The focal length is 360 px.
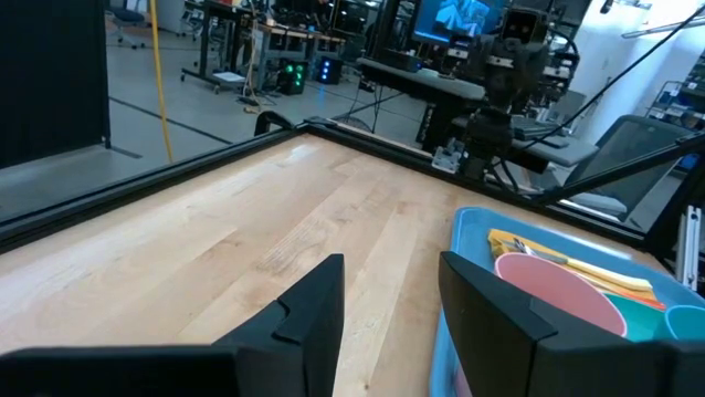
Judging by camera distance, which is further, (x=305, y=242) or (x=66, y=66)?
(x=66, y=66)

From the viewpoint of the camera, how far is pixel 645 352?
0.124ft

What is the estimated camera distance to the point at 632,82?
3.556 meters

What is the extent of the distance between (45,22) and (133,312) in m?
2.345

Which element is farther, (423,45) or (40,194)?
(40,194)

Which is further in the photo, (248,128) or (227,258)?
(248,128)

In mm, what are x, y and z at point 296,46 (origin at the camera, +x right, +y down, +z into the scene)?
(-634, -1722, 4079)

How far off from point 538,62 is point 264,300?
46.1cm

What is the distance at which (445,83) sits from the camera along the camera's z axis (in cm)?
122.3

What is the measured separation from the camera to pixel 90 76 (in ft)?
7.087

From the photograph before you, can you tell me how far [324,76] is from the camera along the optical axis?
4401mm

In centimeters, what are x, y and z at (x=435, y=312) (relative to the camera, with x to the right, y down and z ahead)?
(8.4, 11.4, 35.7)

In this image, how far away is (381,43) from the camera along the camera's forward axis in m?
1.290

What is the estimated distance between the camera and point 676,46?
3290mm

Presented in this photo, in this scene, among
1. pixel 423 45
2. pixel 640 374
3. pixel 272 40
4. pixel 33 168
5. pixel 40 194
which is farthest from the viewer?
pixel 272 40

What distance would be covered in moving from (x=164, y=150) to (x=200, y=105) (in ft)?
3.792

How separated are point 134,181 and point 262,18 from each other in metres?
3.631

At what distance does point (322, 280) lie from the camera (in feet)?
0.279

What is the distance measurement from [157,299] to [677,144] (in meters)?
0.801

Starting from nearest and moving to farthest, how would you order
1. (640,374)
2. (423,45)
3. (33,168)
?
(640,374), (423,45), (33,168)

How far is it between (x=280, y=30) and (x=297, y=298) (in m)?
3.973

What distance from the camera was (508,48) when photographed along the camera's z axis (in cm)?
49.0

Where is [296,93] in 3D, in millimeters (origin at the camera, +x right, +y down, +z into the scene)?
(-648, -1220, 4172)
